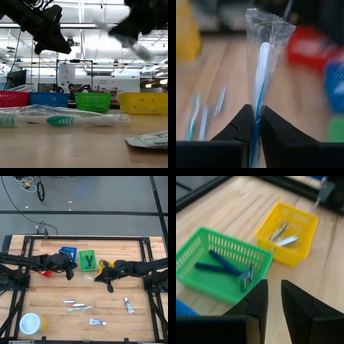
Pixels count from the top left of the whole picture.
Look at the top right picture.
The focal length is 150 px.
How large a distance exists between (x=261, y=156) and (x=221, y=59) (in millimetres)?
322

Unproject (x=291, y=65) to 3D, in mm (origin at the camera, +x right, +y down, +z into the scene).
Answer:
(88, -53, 449)

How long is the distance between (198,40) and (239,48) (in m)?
0.142

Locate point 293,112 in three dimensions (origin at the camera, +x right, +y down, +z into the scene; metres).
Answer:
(0.071, 0.062, 0.333)

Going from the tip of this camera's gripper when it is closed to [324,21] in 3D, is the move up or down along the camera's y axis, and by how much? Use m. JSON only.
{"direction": "up", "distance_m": 0.092}

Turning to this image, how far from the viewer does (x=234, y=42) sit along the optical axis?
54.9 centimetres

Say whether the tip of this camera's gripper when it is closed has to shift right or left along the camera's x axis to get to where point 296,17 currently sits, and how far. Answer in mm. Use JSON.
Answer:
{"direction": "right", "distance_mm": 49}

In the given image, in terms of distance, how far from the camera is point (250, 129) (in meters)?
0.074

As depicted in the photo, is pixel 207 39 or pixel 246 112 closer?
pixel 246 112

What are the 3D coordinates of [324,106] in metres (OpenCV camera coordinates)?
(0.140, 0.049, 0.346)

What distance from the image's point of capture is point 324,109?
339 mm

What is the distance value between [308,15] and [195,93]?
306mm

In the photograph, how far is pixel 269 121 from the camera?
79 millimetres

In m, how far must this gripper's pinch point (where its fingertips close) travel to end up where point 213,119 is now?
0.238

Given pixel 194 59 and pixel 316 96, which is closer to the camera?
pixel 316 96

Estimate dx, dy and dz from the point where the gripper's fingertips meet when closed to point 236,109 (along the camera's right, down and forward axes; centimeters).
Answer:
(-5.2, 3.9, 22.7)

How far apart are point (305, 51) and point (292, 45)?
4.0 cm

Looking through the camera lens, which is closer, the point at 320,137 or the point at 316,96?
the point at 320,137

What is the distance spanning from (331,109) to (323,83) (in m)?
0.083

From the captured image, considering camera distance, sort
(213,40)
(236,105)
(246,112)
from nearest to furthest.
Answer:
1. (246,112)
2. (236,105)
3. (213,40)

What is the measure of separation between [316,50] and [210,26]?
17.46 inches

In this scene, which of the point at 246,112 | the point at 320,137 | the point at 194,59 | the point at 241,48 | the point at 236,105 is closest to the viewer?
the point at 246,112

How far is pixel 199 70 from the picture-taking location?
1.432ft

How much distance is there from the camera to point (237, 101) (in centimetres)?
35.3

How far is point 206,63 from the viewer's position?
46.1 centimetres

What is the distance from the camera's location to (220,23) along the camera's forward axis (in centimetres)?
57.5

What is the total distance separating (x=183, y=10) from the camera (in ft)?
1.150
